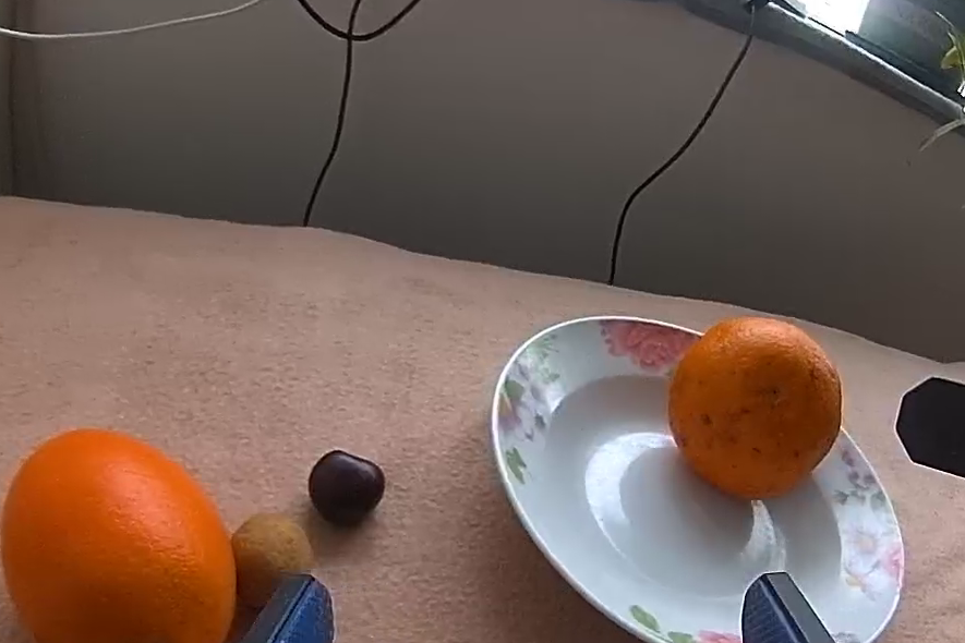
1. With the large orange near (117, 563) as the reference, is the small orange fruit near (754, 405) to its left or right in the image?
right
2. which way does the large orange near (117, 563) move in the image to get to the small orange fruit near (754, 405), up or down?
up
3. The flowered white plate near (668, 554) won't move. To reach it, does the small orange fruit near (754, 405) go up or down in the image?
down
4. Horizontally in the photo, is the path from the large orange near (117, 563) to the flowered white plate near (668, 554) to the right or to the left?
right
